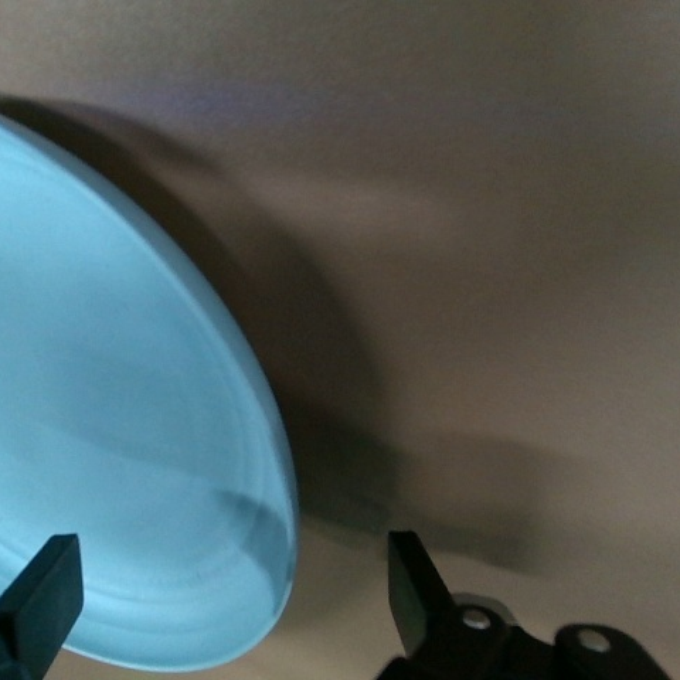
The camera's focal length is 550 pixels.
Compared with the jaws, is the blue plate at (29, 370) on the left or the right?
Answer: left
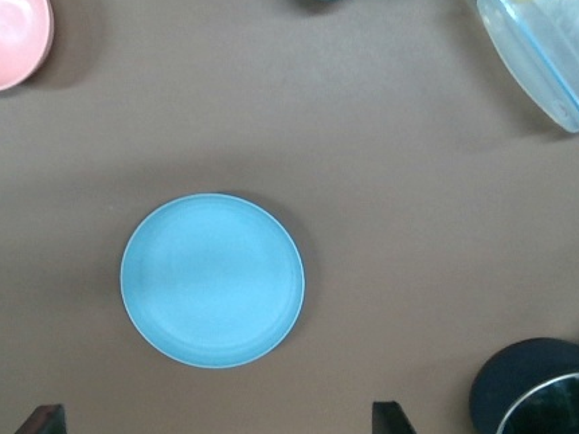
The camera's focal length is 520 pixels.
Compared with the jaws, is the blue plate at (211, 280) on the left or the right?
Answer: left
